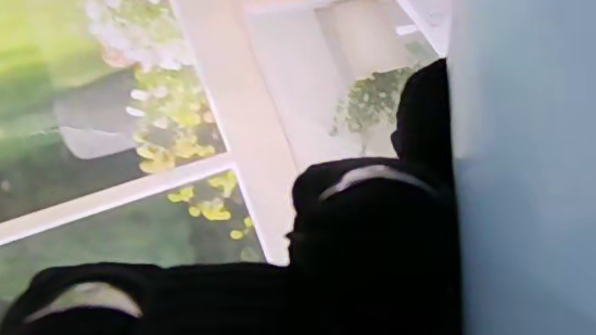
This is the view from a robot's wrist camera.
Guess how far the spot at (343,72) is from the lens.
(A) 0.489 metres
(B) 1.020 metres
(A) 0.489 metres
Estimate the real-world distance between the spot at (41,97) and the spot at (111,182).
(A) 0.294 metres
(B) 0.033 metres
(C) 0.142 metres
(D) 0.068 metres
(D) 0.068 metres
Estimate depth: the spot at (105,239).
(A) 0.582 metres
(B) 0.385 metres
(B) 0.385 metres
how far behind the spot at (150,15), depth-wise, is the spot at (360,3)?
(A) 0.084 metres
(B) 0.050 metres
(A) 0.084 metres
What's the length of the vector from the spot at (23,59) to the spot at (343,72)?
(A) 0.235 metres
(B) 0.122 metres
(A) 0.235 metres
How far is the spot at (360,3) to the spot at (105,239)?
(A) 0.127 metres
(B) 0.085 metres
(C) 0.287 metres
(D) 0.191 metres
(C) 0.287 metres
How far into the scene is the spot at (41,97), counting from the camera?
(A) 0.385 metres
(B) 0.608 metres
(A) 0.385 metres
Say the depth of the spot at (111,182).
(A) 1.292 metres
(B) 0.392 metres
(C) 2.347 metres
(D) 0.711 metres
(B) 0.392 metres
